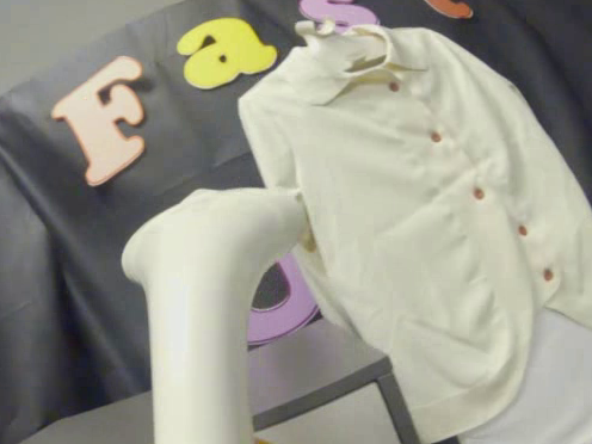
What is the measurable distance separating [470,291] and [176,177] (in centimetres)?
61.8

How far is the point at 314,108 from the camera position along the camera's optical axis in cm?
50.1

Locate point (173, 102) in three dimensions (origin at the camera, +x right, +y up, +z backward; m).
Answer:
(-0.264, 0.326, -0.835)

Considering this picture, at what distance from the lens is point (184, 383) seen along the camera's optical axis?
0.357ft

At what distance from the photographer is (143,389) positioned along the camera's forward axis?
2.189 feet

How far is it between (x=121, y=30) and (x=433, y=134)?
91.2 centimetres

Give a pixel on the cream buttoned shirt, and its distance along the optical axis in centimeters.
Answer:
(452, 214), 45.7 centimeters

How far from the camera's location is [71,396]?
54.7 centimetres

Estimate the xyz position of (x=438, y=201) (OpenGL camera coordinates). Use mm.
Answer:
(177, 34, -462)

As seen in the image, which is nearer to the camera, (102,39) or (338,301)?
(338,301)

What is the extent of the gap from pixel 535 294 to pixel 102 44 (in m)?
1.152

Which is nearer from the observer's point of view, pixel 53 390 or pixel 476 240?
pixel 476 240

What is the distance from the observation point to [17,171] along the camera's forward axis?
0.785m

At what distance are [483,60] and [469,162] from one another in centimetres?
69.1

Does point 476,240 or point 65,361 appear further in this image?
point 65,361

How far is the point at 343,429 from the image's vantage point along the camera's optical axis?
0.845ft

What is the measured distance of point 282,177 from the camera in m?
0.468

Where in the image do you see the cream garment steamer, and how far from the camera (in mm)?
(202, 358), 114 mm

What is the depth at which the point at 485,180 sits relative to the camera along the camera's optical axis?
470 millimetres

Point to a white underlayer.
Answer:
(555, 406)
